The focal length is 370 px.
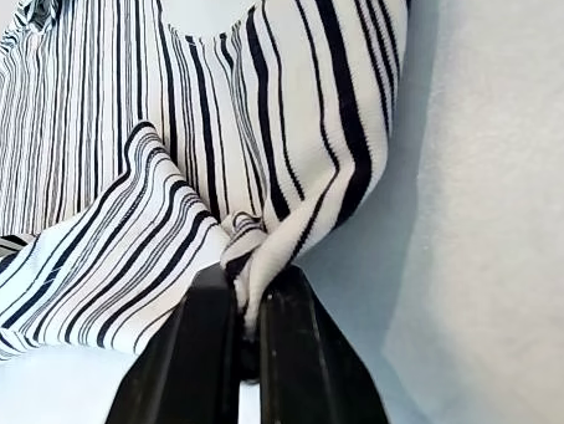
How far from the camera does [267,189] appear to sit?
0.103 m

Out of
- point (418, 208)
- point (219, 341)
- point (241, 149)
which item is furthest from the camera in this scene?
point (241, 149)

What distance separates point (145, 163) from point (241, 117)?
0.040 meters

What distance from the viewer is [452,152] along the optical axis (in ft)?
0.272

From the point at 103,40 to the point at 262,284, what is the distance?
7.61 inches

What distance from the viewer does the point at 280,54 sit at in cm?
11.0

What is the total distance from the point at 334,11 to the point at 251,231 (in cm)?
5.8

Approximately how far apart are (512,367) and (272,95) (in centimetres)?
8.6

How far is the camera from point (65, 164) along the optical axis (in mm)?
199

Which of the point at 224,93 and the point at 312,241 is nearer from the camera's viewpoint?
the point at 312,241

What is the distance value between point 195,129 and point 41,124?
162 millimetres

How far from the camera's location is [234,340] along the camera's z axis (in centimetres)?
6.4

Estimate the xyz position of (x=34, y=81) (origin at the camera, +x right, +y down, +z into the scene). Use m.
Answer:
(-0.176, -0.092, 0.270)

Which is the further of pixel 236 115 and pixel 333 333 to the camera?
pixel 236 115

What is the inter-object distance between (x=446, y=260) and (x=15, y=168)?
28.1 cm

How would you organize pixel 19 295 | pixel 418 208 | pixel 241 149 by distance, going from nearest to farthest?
pixel 418 208, pixel 241 149, pixel 19 295

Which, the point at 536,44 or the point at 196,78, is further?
the point at 196,78

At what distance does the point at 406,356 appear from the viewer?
0.075m

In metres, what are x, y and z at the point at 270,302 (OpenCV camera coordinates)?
(-0.002, 0.017, 0.070)

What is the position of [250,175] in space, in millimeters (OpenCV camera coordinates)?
(-9, -10, 110)

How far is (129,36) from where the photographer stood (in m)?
0.189

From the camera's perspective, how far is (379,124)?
0.086 m

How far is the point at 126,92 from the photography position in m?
0.177
